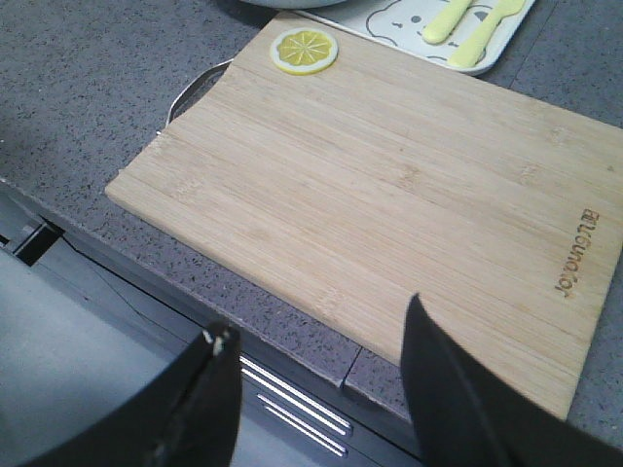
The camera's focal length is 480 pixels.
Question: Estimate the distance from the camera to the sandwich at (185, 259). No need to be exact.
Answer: Not found.

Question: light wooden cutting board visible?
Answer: Yes.

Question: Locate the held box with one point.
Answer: Not in this picture.

